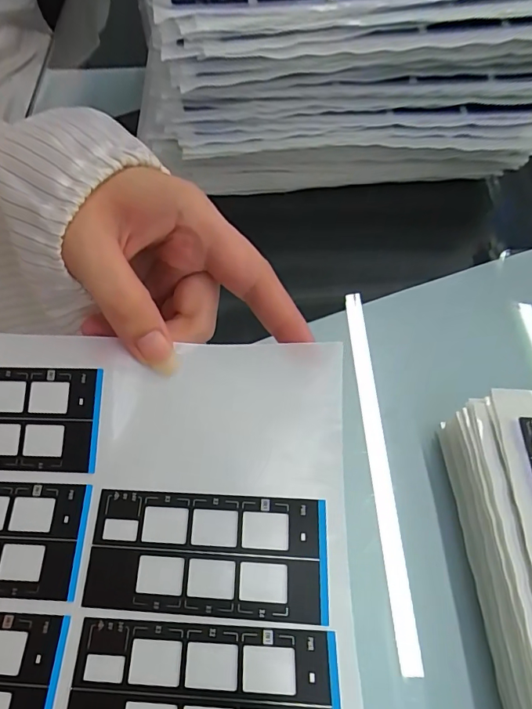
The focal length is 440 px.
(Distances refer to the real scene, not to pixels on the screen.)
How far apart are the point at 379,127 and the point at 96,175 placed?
244 millimetres

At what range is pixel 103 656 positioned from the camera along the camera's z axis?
0.130m

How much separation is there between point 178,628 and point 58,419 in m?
0.099

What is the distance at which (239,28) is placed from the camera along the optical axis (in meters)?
0.303

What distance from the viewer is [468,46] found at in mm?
339

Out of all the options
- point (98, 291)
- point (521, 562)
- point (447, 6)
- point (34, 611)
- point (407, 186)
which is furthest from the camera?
point (407, 186)

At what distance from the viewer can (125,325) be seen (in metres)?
0.179

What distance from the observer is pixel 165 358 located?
7.44 inches

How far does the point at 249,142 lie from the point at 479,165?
0.579 feet

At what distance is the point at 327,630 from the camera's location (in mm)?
143

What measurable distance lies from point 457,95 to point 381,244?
0.111 m

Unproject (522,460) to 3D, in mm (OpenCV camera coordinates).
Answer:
(125, 58, 235)

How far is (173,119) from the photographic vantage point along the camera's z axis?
0.340 metres

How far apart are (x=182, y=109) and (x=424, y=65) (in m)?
0.157

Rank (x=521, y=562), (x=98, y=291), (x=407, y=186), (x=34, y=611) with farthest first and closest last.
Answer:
(x=407, y=186), (x=521, y=562), (x=98, y=291), (x=34, y=611)

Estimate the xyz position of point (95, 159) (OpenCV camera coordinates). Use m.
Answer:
(-0.069, -0.072, 0.184)

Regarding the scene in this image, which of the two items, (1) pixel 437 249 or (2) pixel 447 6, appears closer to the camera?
(2) pixel 447 6

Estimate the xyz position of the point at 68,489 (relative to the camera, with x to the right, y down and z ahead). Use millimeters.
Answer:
(-83, 57, 166)

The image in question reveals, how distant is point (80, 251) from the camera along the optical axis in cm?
17.5

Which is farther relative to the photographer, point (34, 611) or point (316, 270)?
point (316, 270)

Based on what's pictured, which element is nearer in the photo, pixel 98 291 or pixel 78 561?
pixel 78 561

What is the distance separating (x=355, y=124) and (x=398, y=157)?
4.3cm

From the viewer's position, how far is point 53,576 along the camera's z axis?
146 millimetres
